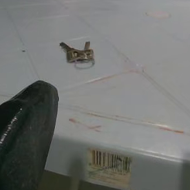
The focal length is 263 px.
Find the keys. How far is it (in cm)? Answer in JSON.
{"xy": [79, 53], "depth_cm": 30.8}
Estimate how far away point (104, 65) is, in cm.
29.0
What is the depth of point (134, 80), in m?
0.27
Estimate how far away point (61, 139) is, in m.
0.18
